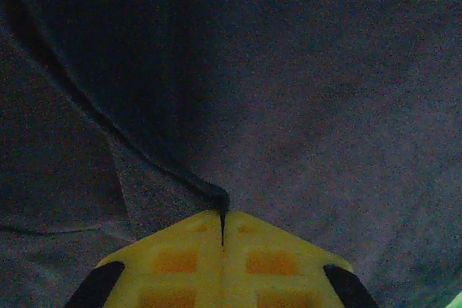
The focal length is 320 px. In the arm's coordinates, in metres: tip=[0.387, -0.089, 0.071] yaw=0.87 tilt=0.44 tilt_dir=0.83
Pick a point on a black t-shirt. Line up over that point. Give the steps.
Black t-shirt: pixel (283, 79)
Going straight down, the gripper lands at: (200, 189)
Offset right in the picture ≈ 0.055 m
Offset up in the picture ≈ 0.018 m
Picture right, in the arm's axes = (cos(yaw), sin(yaw)) = (cos(0.87), sin(0.87)) = (0.645, 0.764)
Picture up, in the arm's axes = (-sin(yaw), cos(yaw)) = (-0.764, 0.645)
Move = offset right · picture right + offset up · picture up = 0.055 · (0.645, 0.764) + 0.018 · (-0.764, 0.645) = (0.022, 0.054) m
New position = tip + move = (0.387, -0.089) + (0.022, 0.054) = (0.409, -0.035) m
Length of the move = √(0.022² + 0.054²) = 0.058 m
Lined up before the move (within 0.02 m)? 0.058 ≥ 0.02, so no
